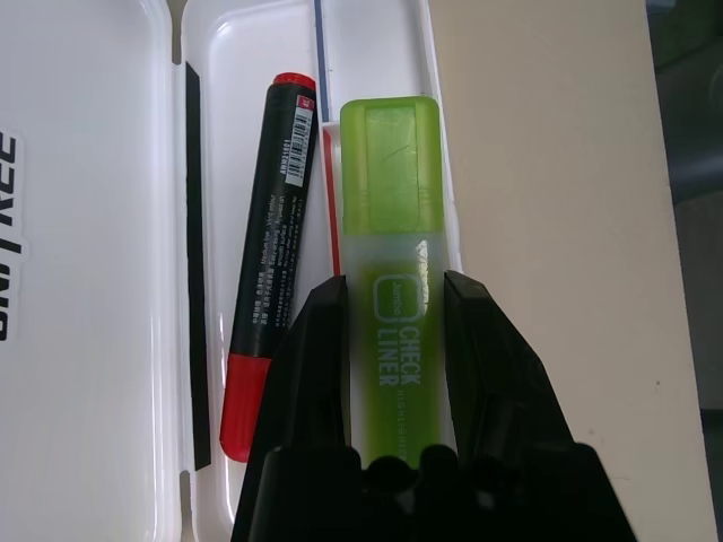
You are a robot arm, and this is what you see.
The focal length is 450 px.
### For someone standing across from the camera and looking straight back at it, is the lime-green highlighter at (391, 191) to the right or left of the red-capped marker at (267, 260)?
Left

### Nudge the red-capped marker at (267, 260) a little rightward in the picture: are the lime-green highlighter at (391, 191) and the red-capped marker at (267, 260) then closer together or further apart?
Closer together

